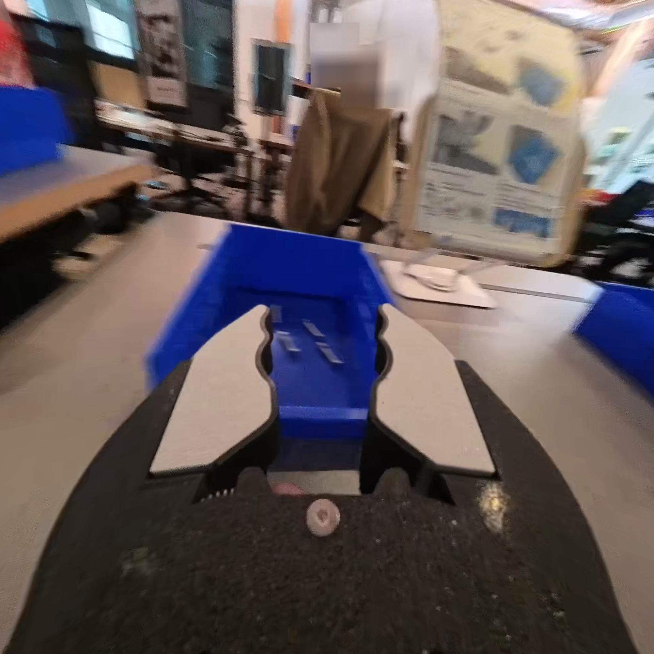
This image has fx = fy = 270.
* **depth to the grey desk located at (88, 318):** 0.342m
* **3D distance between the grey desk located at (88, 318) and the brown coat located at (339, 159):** 1.573m
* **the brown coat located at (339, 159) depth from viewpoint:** 1.551m
